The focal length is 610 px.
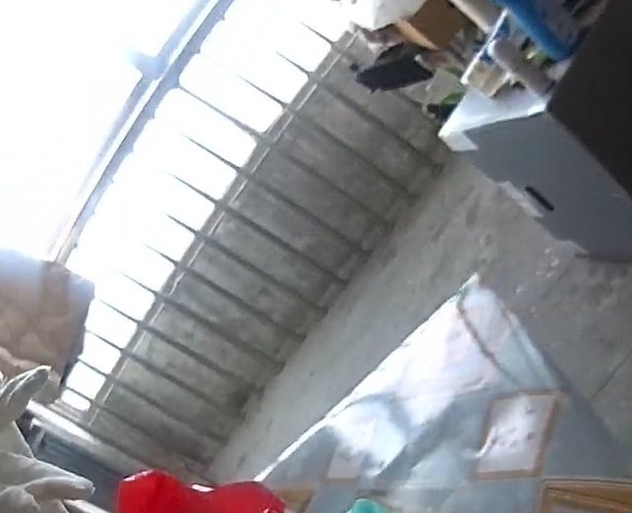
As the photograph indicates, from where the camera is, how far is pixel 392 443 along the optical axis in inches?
17.94

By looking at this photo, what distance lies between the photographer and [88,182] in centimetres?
215.3

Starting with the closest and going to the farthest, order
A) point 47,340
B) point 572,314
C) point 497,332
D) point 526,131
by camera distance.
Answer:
1. point 497,332
2. point 526,131
3. point 572,314
4. point 47,340

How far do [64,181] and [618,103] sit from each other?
76.20 inches

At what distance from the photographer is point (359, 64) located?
5.681 feet

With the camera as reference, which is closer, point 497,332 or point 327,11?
point 497,332

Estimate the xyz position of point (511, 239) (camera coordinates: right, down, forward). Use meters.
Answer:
(0.481, -0.058, 1.448)

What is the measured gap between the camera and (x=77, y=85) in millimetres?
2094

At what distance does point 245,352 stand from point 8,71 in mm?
1501

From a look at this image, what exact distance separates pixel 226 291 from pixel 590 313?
1.581 meters

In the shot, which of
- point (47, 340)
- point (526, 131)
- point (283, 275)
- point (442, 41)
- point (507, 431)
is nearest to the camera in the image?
point (507, 431)

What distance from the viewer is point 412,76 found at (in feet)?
5.572

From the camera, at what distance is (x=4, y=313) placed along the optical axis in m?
1.833

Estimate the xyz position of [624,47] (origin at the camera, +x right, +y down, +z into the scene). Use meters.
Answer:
(0.471, -0.355, 0.822)

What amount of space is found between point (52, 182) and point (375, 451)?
6.691ft

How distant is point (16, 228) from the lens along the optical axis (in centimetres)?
216.4

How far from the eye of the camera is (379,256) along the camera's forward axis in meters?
2.156

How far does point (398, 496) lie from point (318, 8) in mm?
1999

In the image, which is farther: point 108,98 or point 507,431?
point 108,98

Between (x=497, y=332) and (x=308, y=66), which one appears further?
(x=308, y=66)

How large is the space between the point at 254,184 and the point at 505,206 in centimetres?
100.5

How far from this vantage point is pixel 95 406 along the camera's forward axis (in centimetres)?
239.9

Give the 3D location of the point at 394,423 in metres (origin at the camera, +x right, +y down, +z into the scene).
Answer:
(0.064, 0.133, 0.471)
